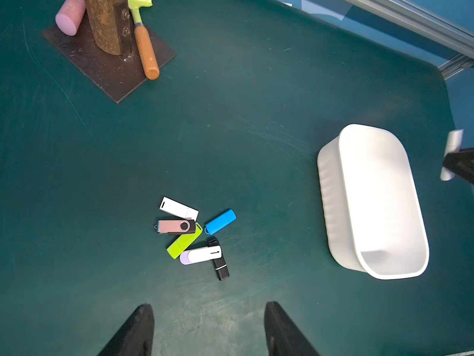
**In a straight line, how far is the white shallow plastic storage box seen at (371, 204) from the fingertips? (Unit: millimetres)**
443 mm

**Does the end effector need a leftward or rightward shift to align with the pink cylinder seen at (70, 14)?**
left

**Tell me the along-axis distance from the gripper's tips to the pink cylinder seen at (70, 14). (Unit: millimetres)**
285 mm

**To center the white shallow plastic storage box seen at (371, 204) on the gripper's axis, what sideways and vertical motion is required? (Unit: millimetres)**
322 mm to the right and 124 mm down

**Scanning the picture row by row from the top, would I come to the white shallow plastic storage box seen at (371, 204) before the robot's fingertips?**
yes

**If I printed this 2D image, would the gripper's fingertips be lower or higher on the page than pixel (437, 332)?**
higher

